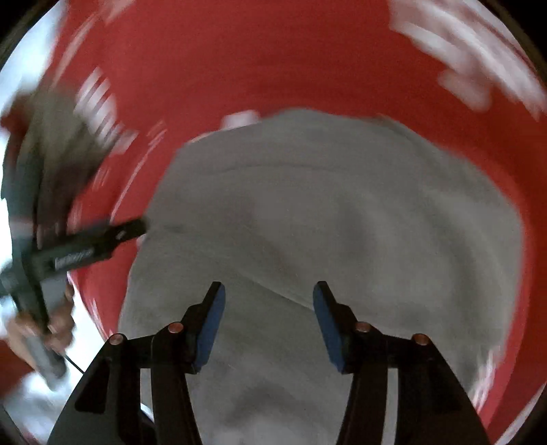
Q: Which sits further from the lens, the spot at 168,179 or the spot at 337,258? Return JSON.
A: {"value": "spot at 168,179"}
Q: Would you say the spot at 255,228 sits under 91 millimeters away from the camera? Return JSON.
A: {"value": false}
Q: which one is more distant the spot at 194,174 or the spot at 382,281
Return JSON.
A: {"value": "spot at 194,174"}
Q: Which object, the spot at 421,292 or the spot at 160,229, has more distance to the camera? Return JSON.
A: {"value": "spot at 160,229"}
